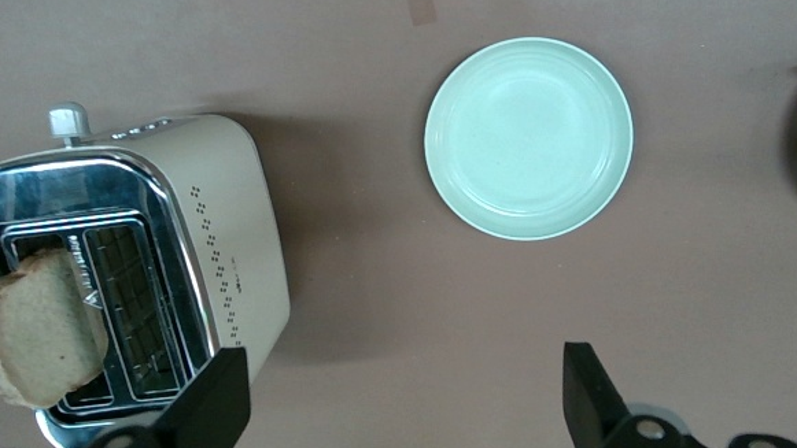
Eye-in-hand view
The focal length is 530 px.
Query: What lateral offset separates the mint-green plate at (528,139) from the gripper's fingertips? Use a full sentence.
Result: The sideways correction needed to align the end effector with the mint-green plate is 0.094 metres right.
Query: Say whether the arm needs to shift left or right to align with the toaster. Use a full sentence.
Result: To bring the tool in line with the toaster, nudge it left.
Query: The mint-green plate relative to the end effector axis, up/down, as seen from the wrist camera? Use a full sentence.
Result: The vertical component of the mint-green plate's offset from the gripper axis, in the wrist image, is 0.046 metres up.
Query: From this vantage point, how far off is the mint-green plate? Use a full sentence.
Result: From the look of it, the mint-green plate is 0.525 metres from the camera.
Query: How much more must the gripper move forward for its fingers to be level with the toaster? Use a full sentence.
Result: Moving straight along its axis, the tool tip reaches the level of the toaster after 0.199 metres.
